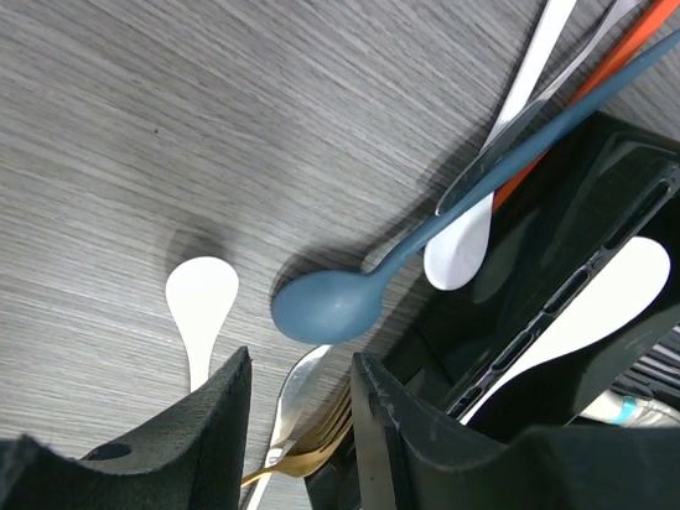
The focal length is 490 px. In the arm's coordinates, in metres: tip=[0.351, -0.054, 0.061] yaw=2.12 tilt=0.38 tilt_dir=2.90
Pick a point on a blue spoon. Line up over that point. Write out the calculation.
Blue spoon: at (327, 306)
Spot straight below the gripper: (271, 276)
Offset right in the picture ≈ 0.019 m
Offset up in the picture ≈ -0.009 m
Picture right, in the arm's axes = (cos(yaw), sin(yaw)) = (cos(2.12), sin(2.12)) = (-0.522, 0.853)
Picture up, in the arm's axes = (-sin(yaw), cos(yaw)) = (-0.853, -0.522)
Move = offset right · picture right + offset up · picture up = 0.019 · (-0.522, 0.853) + (-0.009) · (-0.853, -0.522) = (-0.002, 0.021) m
Target = tip + move = (0.351, -0.054) + (-0.002, 0.021) = (0.349, -0.033) m
Distance to move = √((-0.002)² + 0.021²) = 0.021 m
Lined up to begin with (within 0.02 m)? 0.021 ≥ 0.02, so no
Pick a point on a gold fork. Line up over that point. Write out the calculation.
Gold fork: at (316, 446)
Spot straight below the gripper: (271, 276)
Offset right in the picture ≈ 0.018 m
Offset up in the picture ≈ -0.101 m
Picture right, in the arm's axes = (cos(yaw), sin(yaw)) = (cos(2.12), sin(2.12)) = (-0.522, 0.853)
Picture up, in the arm's axes = (-sin(yaw), cos(yaw)) = (-0.853, -0.522)
Move = offset right · picture right + offset up · picture up = 0.018 · (-0.522, 0.853) + (-0.101) · (-0.853, -0.522) = (0.077, 0.068) m
Target = tip + move = (0.351, -0.054) + (0.077, 0.068) = (0.428, 0.014) m
Distance to move = √(0.077² + 0.068²) = 0.103 m
Lined up to begin with (within 0.02 m)? 0.103 ≥ 0.02, so no
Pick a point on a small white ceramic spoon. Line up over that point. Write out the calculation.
Small white ceramic spoon: at (203, 285)
Spot straight below the gripper: (271, 276)
Offset right in the picture ≈ -0.026 m
Offset up in the picture ≈ 0.008 m
Picture right, in the arm's axes = (cos(yaw), sin(yaw)) = (cos(2.12), sin(2.12)) = (-0.522, 0.853)
Picture up, in the arm's axes = (-sin(yaw), cos(yaw)) = (-0.853, -0.522)
Move = offset right · picture right + offset up · picture up = -0.026 · (-0.522, 0.853) + 0.008 · (-0.853, -0.522) = (0.007, -0.026) m
Target = tip + move = (0.351, -0.054) + (0.007, -0.026) = (0.358, -0.080) m
Distance to move = √(0.007² + (-0.026)²) = 0.027 m
Lined up to begin with (within 0.02 m)? 0.027 ≥ 0.02, so no
